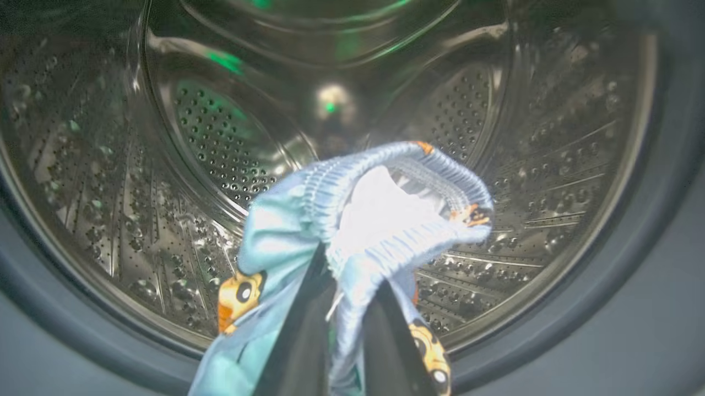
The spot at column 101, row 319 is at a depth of 0.16 m.
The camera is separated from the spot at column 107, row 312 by 0.17 m.
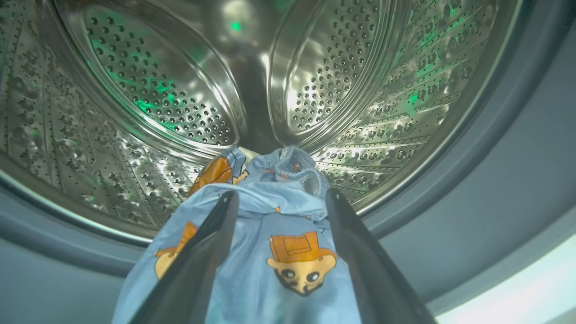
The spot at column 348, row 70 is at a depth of 0.40 m.
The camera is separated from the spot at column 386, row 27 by 0.35 m.
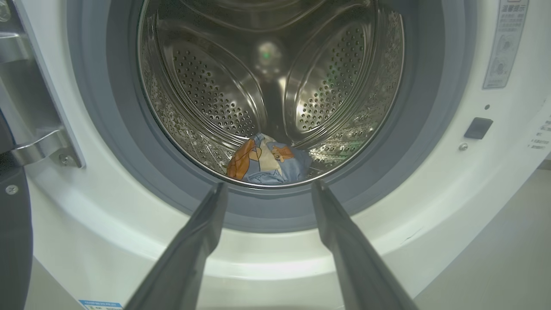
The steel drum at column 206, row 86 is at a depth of 0.53 m.
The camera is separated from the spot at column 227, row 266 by 0.29 m.
